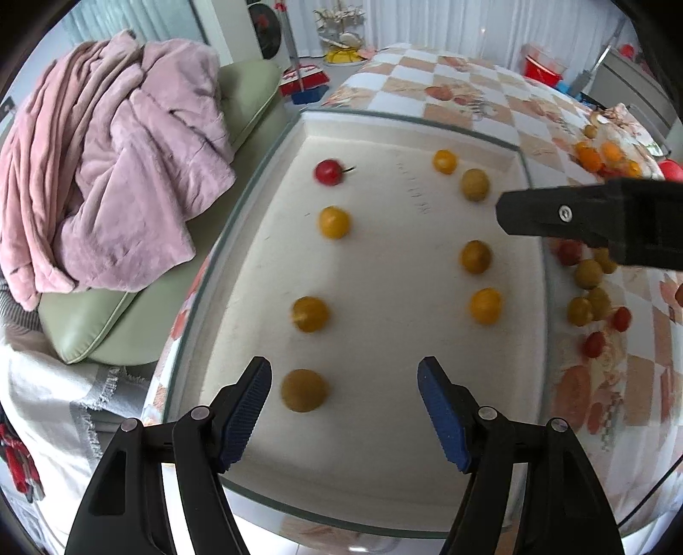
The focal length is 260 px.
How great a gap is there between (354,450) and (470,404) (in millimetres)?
87

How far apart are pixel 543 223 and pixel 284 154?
202 millimetres

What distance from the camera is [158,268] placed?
408 mm

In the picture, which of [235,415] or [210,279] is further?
[210,279]

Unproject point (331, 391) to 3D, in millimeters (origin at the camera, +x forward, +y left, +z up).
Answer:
(146, 7, -58)

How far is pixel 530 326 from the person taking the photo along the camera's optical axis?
13.9 centimetres

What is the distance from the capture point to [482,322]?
14.4 centimetres

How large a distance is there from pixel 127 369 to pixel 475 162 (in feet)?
2.815

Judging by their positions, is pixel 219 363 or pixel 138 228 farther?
pixel 138 228

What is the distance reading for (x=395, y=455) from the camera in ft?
0.425

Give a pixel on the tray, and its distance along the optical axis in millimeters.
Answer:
(384, 491), 121 millimeters

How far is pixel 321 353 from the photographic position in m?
0.155

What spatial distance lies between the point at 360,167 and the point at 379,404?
0.603 feet

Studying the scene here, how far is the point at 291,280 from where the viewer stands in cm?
17.5

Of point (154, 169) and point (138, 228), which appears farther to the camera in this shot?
point (138, 228)

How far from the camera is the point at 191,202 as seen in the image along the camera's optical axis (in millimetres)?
415

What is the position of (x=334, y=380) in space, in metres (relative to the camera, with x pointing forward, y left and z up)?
(0.149, 0.006, -0.052)

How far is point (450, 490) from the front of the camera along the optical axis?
11.7cm
